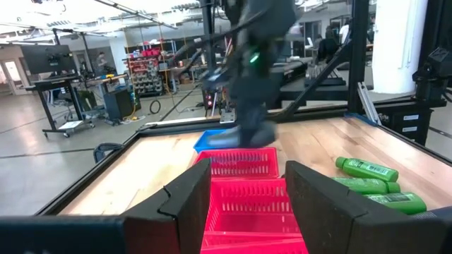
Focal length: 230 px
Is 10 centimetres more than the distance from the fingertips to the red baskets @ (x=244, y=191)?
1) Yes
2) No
2
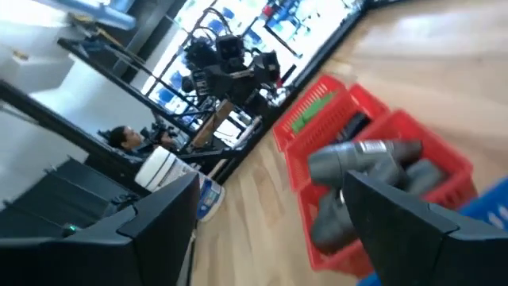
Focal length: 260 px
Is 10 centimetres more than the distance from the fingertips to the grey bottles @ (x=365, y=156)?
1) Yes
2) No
2
